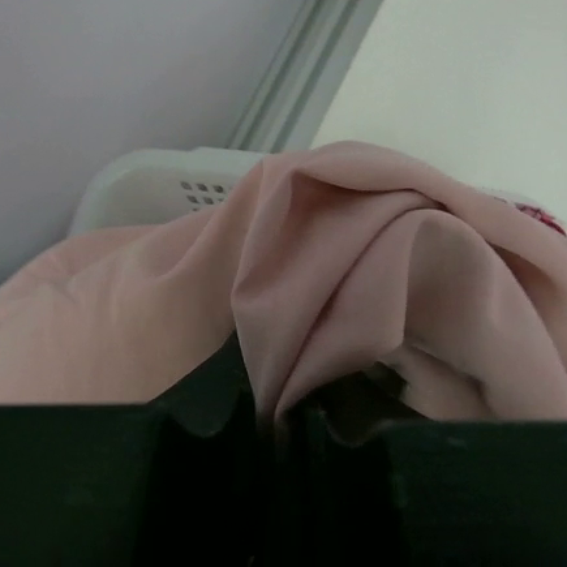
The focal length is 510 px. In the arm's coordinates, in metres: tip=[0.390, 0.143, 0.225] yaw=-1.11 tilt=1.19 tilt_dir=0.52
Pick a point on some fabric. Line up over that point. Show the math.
Fabric: pixel (346, 260)
Spot straight below the gripper: (329, 377)
Gap right in the picture ≈ 0.021 m
Gap up in the picture ≈ 0.000 m
Picture right, in the arm's axes = (cos(yaw), sin(yaw)) = (cos(-1.11), sin(-1.11)) = (0.445, -0.896)
Picture up, in the arm's axes = (-sin(yaw), cos(yaw)) = (0.896, 0.445)
Move = gap right × picture right + gap up × picture up = 0.021 × (0.445, -0.896) + 0.000 × (0.896, 0.445) = (0.009, -0.019) m
Goal = tip + move = (0.390, 0.143) + (0.009, -0.019) = (0.399, 0.124) m
Length of the move = √(0.009² + (-0.019)²) = 0.021 m
Lined up to begin with (within 0.02 m)? 0.021 ≥ 0.02, so no
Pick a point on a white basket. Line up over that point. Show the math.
White basket: pixel (149, 185)
Spot straight below the gripper: (329, 377)
Gap right in the picture ≈ -0.099 m
Gap up in the picture ≈ 0.105 m
Picture right, in the arm's axes = (cos(yaw), sin(yaw)) = (cos(-1.11), sin(-1.11)) = (0.445, -0.896)
Picture up, in the arm's axes = (-sin(yaw), cos(yaw)) = (0.896, 0.445)
Move = gap right × picture right + gap up × picture up = -0.099 × (0.445, -0.896) + 0.105 × (0.896, 0.445) = (0.050, 0.135) m
Goal = tip + move = (0.390, 0.143) + (0.050, 0.135) = (0.440, 0.278) m
Length of the move = √(0.050² + 0.135²) = 0.144 m
Lined up to begin with (within 0.02 m)? 0.144 ≥ 0.02, so no
